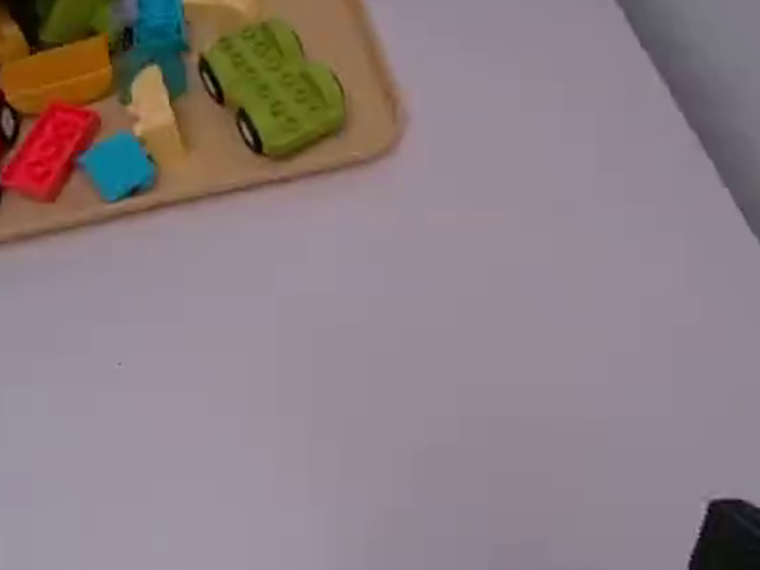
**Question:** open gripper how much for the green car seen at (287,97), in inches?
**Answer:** 2.2

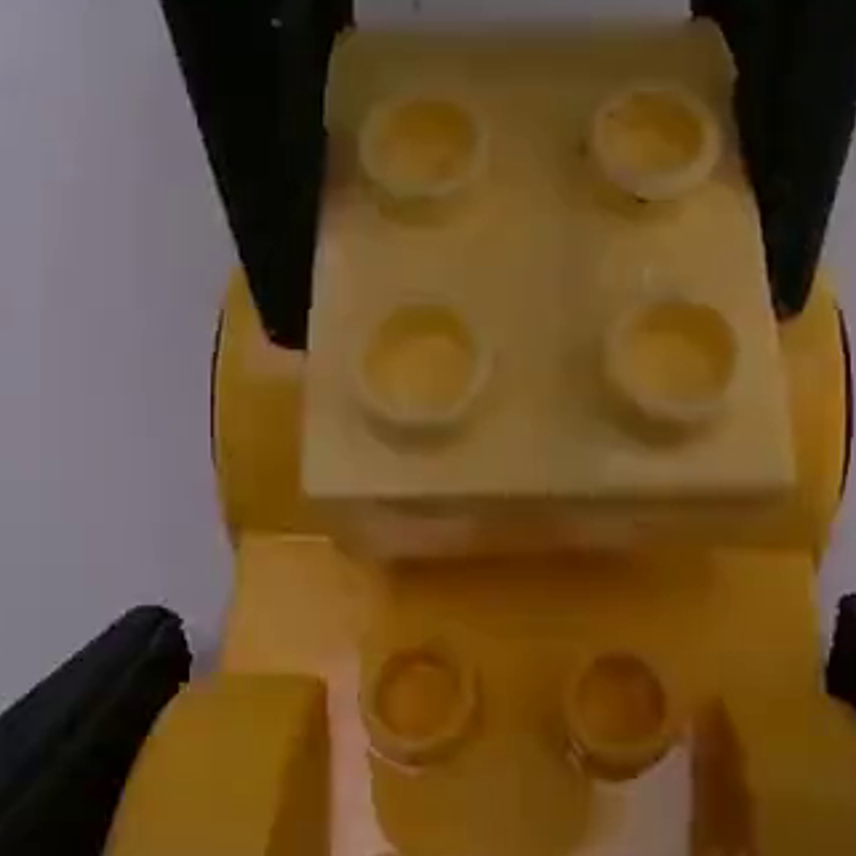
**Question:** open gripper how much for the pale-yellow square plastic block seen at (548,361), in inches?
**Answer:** 1.3

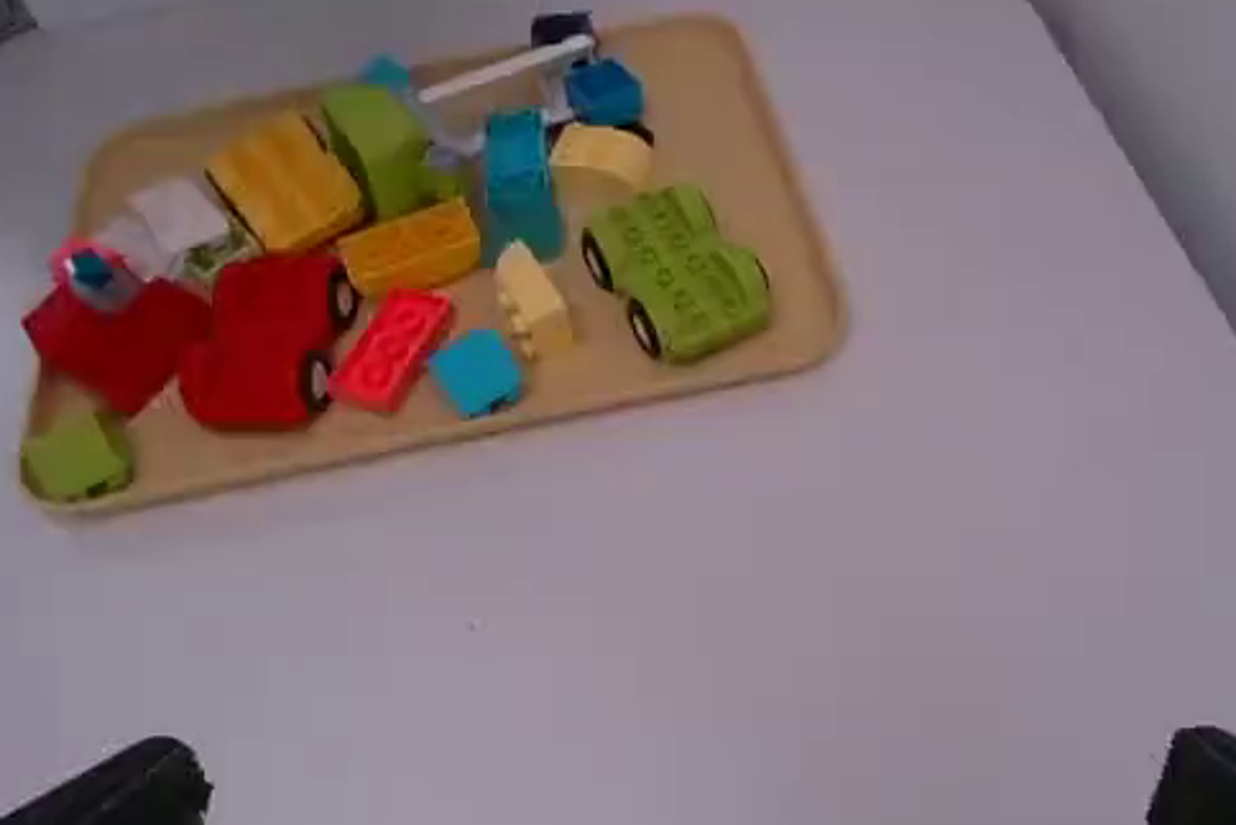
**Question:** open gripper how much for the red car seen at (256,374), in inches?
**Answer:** 2.3

